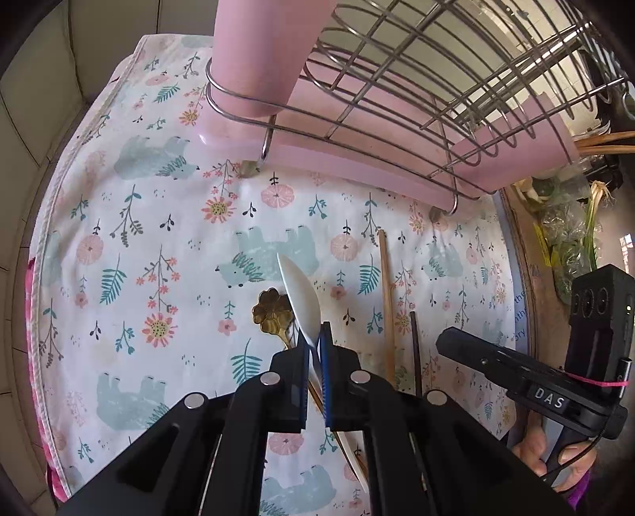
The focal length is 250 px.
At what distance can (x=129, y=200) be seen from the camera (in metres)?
0.126

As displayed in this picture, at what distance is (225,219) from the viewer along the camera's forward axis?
15.1 centimetres

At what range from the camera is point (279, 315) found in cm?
14.4

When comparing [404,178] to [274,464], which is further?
[404,178]

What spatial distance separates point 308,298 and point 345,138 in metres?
0.112

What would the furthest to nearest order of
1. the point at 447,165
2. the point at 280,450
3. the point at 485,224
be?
1. the point at 485,224
2. the point at 447,165
3. the point at 280,450

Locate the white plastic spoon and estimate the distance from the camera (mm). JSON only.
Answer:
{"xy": [301, 302], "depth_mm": 118}

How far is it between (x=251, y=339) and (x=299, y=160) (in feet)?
0.386

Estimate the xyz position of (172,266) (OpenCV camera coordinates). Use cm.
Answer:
(-8.7, 0.4, 12.9)

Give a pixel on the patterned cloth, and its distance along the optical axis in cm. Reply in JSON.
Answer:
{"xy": [118, 246], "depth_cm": 11.7}

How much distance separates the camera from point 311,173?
181mm

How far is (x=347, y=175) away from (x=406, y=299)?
107mm

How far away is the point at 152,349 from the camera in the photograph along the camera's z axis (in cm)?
11.3

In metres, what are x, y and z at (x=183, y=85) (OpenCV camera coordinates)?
(-0.123, -0.163, 0.161)

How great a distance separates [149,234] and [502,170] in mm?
271

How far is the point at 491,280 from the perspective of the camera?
0.246m

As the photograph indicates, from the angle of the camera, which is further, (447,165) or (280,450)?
(447,165)

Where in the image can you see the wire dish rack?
[417, 86]

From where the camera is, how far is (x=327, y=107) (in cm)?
15.7

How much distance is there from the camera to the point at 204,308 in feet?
0.432
